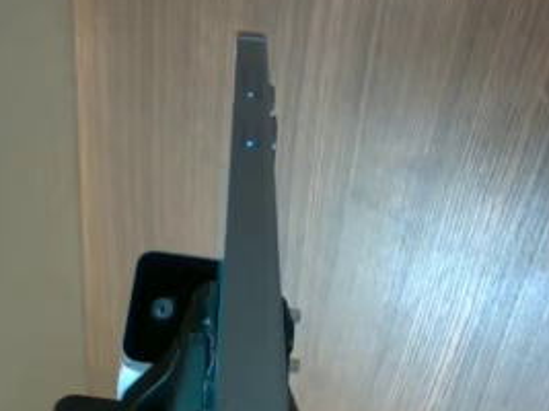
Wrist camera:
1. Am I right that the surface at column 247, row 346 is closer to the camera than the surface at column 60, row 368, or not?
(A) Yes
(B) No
A
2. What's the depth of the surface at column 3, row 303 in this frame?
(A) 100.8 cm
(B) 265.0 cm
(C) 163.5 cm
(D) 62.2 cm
D
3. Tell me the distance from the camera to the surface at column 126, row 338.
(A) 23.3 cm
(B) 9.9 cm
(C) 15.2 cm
A
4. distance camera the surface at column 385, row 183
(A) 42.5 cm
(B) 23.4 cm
A
